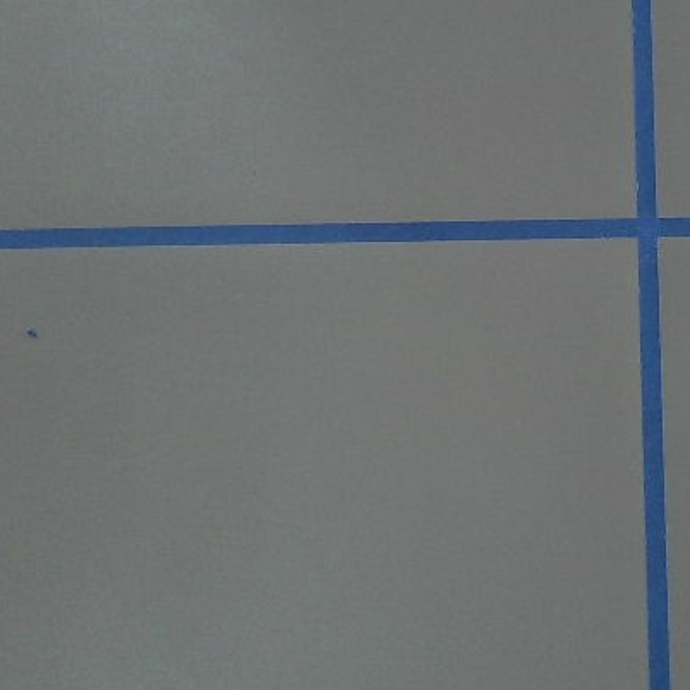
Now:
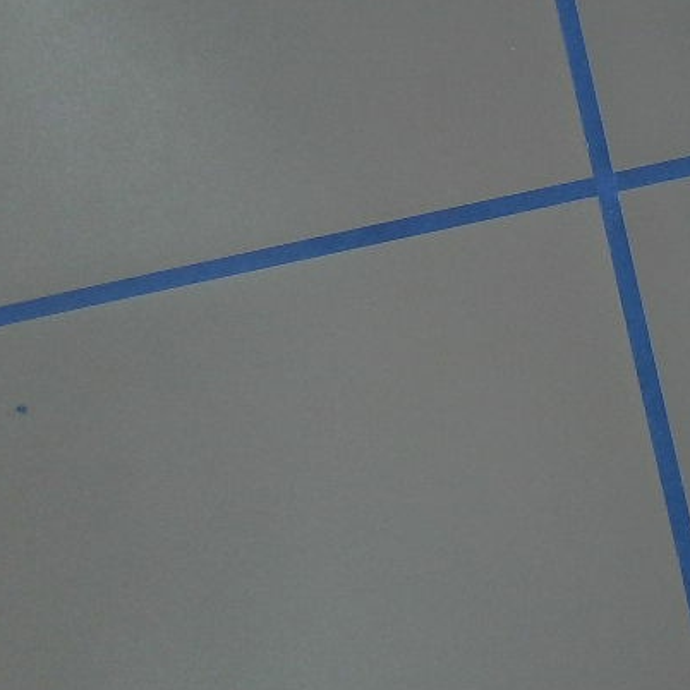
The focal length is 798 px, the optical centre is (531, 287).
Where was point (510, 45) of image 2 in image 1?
[580, 73]
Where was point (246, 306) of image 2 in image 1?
[272, 277]
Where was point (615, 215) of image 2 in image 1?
[651, 259]
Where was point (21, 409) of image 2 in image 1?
[32, 333]
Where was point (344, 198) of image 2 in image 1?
[389, 190]
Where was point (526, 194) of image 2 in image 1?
[567, 222]
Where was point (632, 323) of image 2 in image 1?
[646, 368]
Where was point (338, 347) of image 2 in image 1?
[355, 335]
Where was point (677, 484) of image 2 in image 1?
[659, 535]
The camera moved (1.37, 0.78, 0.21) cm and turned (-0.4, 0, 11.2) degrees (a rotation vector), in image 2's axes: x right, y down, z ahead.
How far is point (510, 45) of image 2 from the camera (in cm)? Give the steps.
In image 1: (580, 73)
Lens distortion: small
Corrected for the turn = (580, 73) rotated by (0.4, 0, -11.2) degrees = (537, 62)
Parallax in x = 537 − 510 = 27 px
Pixels from centre = 537 − 531 = 6 px
Depth = (focal length × move right − pixels from centre × move ahead) / parallax = (798 × 1.37 − 6 × 0.21) / 27 = (1093.26 − 1.26) / 27 = 1092 / 27 = 40.4 cm
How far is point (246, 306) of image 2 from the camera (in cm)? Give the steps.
In image 1: (272, 277)
Lens distortion: small
Corrected for the turn = (272, 277) rotated by (0.4, 0, -11.2) degrees = (274, 322)
Parallax in x = 274 − 246 = 28 px
Pixels from centre = 274 − 531 = -257 px
Depth = (focal length × move right − pixels from centre × move ahead) / parallax = (798 × 1.37 − (-257) × 0.21) / 28 = (1093.26 − (-53.97)) / 28 = 1147.23 / 28 = 41.0 cm
